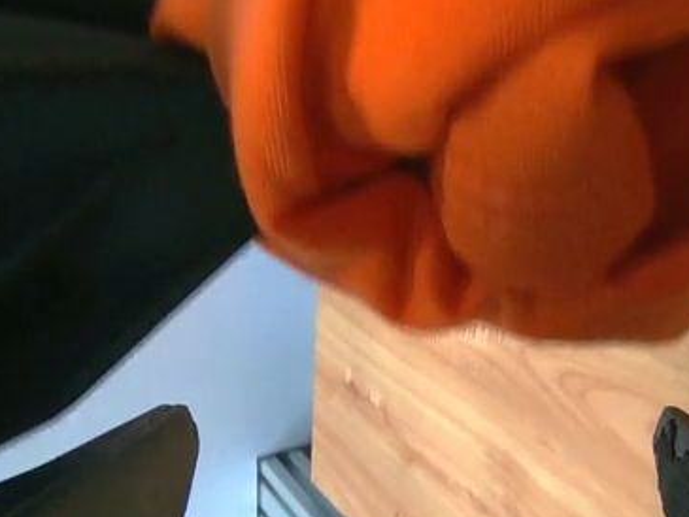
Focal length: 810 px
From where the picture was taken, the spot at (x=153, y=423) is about 13.8cm away.
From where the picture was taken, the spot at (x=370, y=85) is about 8.0cm away.
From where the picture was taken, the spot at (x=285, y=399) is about 54.5cm away.
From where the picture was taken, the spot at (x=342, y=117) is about 8.6cm away.
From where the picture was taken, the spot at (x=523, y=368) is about 30.6cm away.
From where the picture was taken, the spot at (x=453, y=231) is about 9.1cm away.
